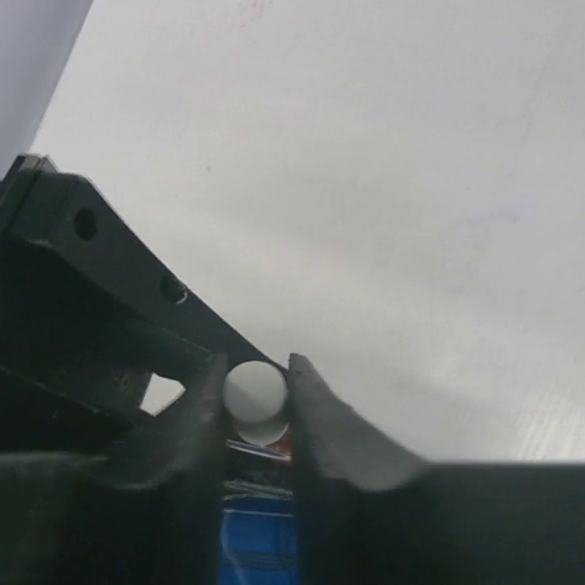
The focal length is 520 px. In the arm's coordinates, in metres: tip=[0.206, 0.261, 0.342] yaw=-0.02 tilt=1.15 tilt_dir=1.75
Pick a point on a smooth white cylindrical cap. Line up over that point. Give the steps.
Smooth white cylindrical cap: at (253, 388)
Where the gripper would land: (414, 405)
Error right in the picture ≈ 0.009 m, after correcting for the viewing angle (in raw pixels, the point is left of the landing spot)
Error up in the picture ≈ -0.008 m, after correcting for the viewing angle (in raw pixels, the point is above the landing spot)
Picture right, in the arm's axes = (cos(yaw), sin(yaw)) = (cos(-0.02), sin(-0.02)) = (1.000, -0.020)
Picture up, in the arm's axes = (-sin(yaw), cos(yaw)) = (0.020, 1.000)
Move = error right × picture right + error up × picture up = 0.009 × (1.000, -0.020) + (-0.008) × (0.020, 1.000) = (0.009, -0.008) m
Target = tip + move = (0.206, 0.261) + (0.009, -0.008) = (0.215, 0.253) m
Distance to move = √(0.009² + (-0.008)²) = 0.012 m
Lined up before moving (within 0.02 m)? 0.012 < 0.02, so yes
